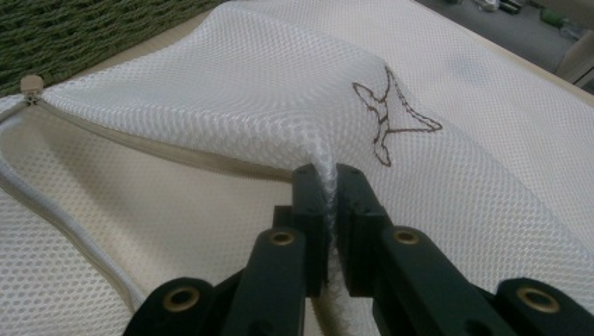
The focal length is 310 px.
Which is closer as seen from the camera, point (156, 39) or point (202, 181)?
point (202, 181)

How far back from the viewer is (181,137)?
5.01 inches

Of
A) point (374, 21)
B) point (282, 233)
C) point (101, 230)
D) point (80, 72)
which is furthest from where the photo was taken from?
point (374, 21)

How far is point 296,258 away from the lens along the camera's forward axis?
6.2 centimetres

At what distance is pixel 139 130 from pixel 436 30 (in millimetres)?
352

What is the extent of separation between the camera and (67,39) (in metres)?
0.225

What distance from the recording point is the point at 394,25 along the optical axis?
1.135 ft

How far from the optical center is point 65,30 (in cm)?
22.0

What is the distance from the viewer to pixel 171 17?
11.23 inches

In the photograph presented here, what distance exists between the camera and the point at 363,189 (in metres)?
0.087

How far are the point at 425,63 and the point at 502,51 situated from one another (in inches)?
4.91

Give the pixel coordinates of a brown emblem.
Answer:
(388, 119)

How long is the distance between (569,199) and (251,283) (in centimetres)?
31.2

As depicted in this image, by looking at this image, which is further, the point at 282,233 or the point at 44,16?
the point at 44,16

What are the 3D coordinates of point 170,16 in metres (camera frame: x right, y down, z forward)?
(-0.118, -0.142, 0.283)

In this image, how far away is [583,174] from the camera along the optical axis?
0.890ft

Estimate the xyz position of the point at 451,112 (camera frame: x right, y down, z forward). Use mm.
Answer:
(149, -53, 291)

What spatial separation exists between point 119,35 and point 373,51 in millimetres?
238
